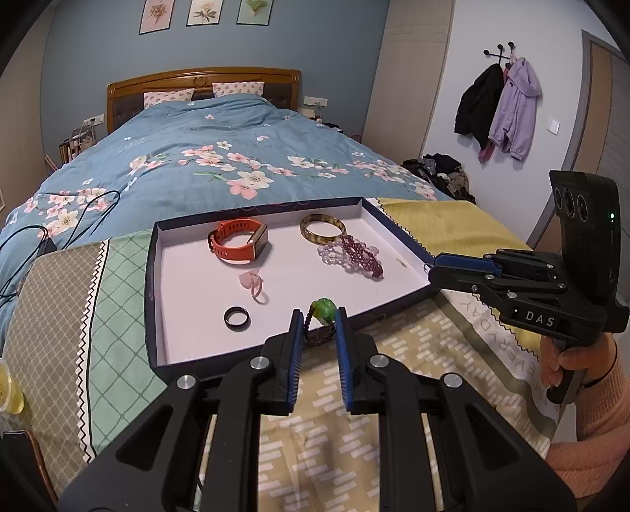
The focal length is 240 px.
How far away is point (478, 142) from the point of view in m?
1.226

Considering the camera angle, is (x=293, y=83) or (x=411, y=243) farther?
(x=293, y=83)

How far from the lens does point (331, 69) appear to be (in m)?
1.928

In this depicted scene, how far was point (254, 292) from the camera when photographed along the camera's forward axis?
0.226 metres

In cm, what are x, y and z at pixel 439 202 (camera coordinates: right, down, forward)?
(27.4, -11.5, 49.1)

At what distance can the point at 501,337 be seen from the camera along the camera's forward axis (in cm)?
21.7

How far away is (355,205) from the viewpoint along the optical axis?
369 mm

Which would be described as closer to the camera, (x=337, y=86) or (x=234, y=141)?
(x=234, y=141)

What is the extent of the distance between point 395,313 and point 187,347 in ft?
0.642

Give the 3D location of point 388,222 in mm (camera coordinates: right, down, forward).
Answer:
(99, -44, 330)

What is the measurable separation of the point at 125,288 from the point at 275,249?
179mm

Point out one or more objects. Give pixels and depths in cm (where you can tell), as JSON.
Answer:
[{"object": "pink ring", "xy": [252, 282]}, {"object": "black ring", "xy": [236, 317]}, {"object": "blue floral duvet", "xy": [205, 158], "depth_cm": 61.4}, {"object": "dark blue tray", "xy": [150, 303], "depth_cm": 16.1}, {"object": "patterned cloth", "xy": [354, 445], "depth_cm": 12.9}, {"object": "brown bangle", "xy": [323, 229]}]

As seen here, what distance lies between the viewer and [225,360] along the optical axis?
5.73 inches

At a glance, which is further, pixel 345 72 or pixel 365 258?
pixel 345 72

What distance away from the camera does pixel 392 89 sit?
1.955m

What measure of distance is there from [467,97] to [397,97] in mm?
887

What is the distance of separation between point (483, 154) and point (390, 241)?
159.2 centimetres

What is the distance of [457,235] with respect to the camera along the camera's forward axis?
0.392m
